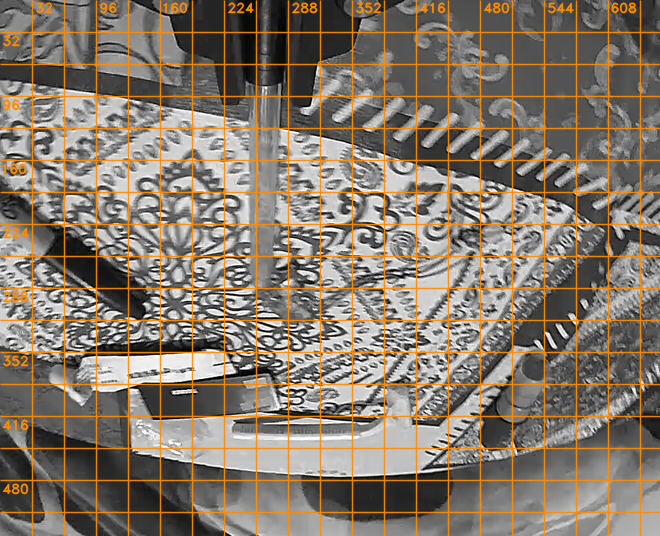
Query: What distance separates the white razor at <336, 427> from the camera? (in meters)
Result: roughly 0.242 m
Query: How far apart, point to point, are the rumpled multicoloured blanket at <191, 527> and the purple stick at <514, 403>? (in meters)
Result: roughly 0.299 m
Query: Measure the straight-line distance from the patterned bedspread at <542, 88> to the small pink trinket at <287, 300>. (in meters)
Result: roughly 0.124 m
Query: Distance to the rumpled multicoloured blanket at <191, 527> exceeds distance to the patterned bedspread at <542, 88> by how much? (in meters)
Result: roughly 0.225 m
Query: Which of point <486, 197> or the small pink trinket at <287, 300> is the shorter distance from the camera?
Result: point <486, 197>
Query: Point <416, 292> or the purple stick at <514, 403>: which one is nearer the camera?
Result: point <416, 292>
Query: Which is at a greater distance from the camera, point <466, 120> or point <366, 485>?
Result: point <366, 485>
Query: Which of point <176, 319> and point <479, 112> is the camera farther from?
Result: point <176, 319>
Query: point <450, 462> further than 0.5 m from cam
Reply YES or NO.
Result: NO
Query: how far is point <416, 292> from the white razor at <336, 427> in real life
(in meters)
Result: roughly 0.102 m
